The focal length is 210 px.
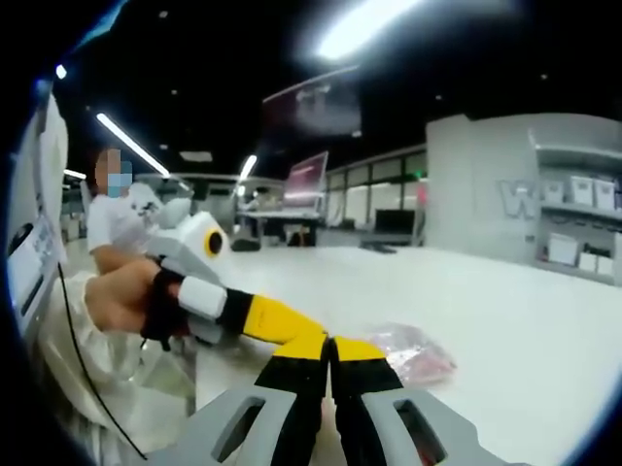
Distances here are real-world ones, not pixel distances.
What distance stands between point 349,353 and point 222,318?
0.09 meters

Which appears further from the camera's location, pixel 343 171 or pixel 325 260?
pixel 343 171

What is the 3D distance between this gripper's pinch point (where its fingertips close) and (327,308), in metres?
0.14

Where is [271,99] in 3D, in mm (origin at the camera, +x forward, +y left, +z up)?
(882, 284, 766)

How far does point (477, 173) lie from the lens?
7.032 ft

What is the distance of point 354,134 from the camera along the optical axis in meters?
0.67

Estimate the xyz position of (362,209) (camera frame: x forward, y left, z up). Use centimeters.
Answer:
(480.0, -88.6, 78.8)

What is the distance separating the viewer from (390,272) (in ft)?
1.62

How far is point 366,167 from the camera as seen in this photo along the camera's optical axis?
4652mm

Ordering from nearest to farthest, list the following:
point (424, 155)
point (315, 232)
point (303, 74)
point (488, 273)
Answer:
point (488, 273)
point (315, 232)
point (303, 74)
point (424, 155)

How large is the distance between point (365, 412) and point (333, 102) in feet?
2.95

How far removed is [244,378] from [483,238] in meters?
2.96

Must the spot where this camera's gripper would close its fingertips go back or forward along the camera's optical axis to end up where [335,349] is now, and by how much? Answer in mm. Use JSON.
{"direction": "back", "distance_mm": 31}

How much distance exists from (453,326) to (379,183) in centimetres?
460.2

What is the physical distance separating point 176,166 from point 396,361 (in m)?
6.74

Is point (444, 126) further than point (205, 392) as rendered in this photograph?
Yes

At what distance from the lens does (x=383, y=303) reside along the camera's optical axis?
290 millimetres

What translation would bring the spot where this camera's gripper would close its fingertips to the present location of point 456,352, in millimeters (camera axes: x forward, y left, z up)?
(23, -118, -54)

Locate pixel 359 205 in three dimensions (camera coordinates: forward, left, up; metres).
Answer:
(4.860, -0.828, 0.892)

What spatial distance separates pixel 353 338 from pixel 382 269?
1.171 ft

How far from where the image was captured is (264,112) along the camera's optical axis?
2.991ft

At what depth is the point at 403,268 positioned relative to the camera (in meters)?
0.55

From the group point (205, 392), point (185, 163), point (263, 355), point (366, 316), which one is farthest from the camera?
point (185, 163)

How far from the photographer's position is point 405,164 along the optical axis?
12.693 feet

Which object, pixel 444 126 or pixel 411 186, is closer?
pixel 444 126

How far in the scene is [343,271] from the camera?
47.2 centimetres

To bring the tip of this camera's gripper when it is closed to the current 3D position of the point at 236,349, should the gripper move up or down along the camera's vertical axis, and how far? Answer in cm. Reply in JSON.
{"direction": "down", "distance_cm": 3.6}
